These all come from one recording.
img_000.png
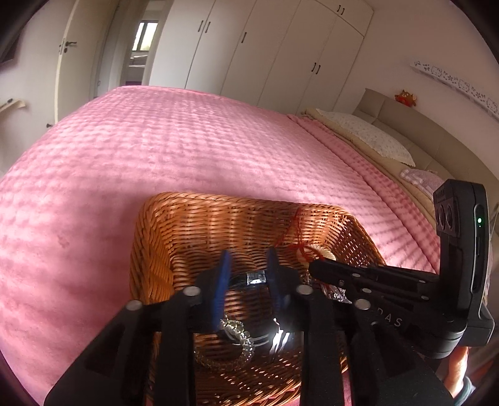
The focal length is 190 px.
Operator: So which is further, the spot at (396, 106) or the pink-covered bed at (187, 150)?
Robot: the spot at (396, 106)
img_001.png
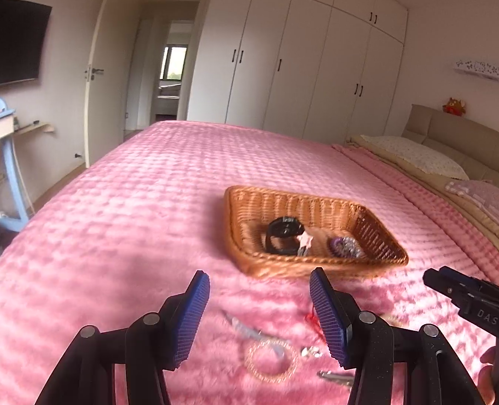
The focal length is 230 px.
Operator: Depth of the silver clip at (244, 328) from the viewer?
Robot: 0.22 m
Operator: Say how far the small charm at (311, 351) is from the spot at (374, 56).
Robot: 2.64 m
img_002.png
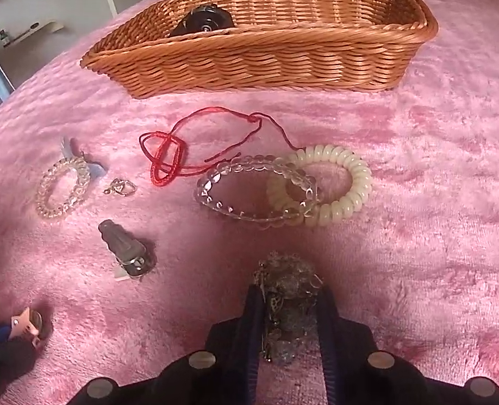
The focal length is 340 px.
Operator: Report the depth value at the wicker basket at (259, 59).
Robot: 0.22 m
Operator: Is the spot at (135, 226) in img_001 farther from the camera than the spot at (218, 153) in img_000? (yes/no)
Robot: no
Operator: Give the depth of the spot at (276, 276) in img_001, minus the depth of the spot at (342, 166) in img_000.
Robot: -0.43 m
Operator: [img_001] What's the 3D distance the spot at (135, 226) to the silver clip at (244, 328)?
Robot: 0.24 m
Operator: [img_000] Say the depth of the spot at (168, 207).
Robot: 0.17 m
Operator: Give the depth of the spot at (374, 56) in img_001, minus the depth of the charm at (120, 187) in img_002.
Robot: 1.56 m
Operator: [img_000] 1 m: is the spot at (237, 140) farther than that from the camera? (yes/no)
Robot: no
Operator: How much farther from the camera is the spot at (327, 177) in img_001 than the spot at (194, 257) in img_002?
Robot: 0.60 m
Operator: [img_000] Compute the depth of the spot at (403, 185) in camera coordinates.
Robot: 0.69 m
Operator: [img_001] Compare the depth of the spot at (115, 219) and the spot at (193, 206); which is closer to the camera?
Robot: the spot at (115, 219)
